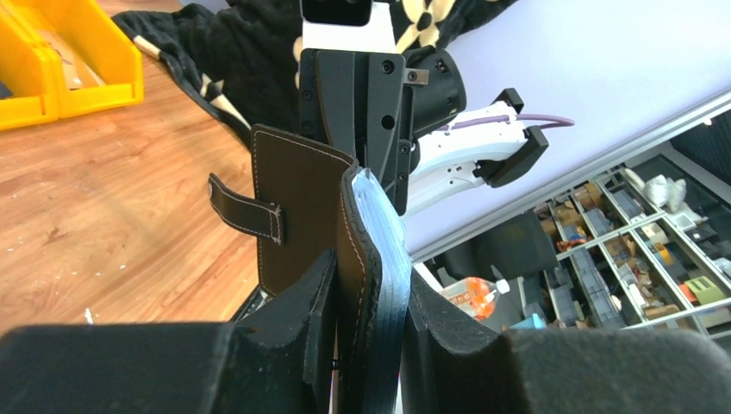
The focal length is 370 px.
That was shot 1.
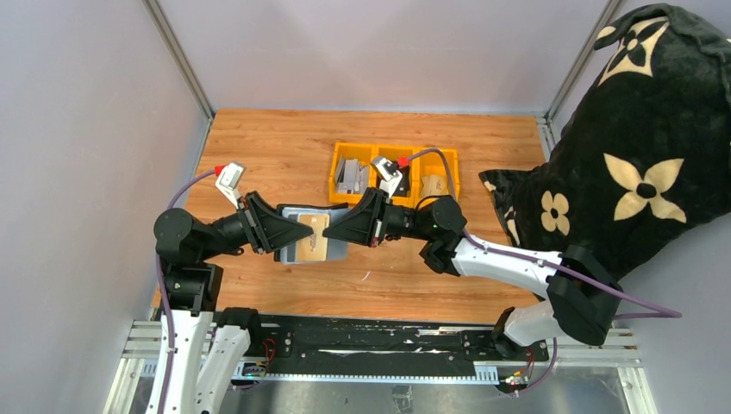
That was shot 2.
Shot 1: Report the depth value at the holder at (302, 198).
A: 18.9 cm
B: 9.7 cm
A
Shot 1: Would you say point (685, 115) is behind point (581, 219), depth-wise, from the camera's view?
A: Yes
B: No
B
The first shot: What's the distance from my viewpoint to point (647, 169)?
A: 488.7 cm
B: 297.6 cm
A
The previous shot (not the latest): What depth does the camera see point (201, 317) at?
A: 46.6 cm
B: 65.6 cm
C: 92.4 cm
A
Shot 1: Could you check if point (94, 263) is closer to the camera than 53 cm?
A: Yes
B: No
A
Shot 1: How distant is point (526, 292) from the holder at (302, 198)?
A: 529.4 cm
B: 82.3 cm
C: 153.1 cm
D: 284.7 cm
A
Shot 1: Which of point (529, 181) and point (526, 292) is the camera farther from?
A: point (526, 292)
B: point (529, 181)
A
